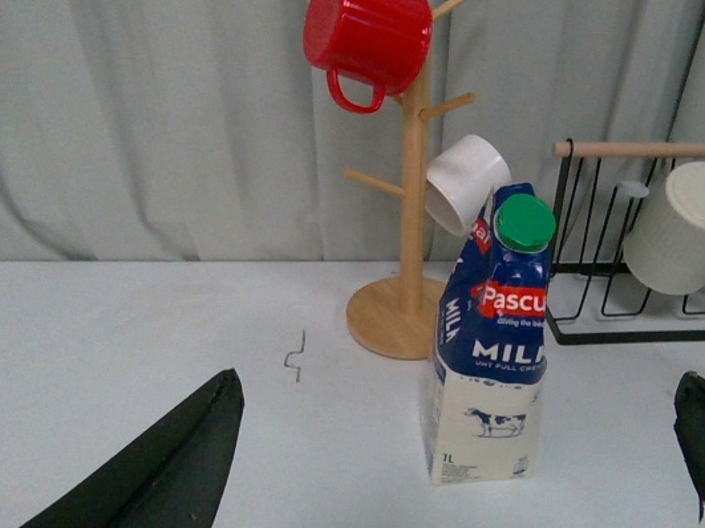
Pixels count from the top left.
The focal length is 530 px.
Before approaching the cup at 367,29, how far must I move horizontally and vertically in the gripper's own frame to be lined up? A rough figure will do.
left 0.03 m, then up 0.03 m
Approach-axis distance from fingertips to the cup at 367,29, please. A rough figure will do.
roughly 0.30 m
